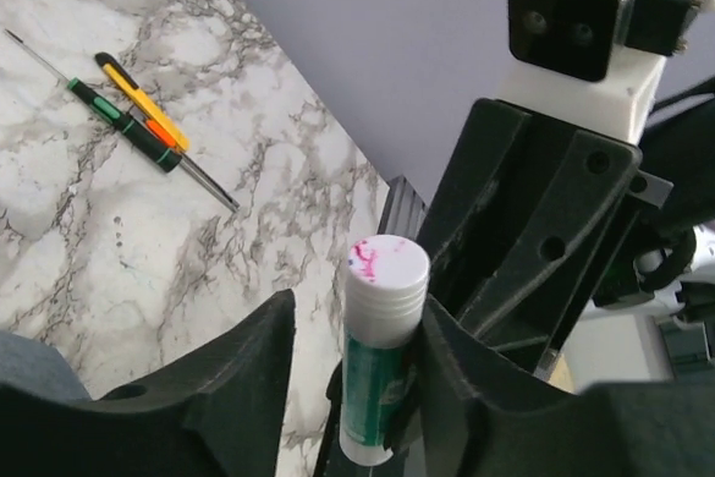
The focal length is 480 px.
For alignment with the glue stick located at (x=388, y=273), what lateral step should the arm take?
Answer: right by 0.4 inches
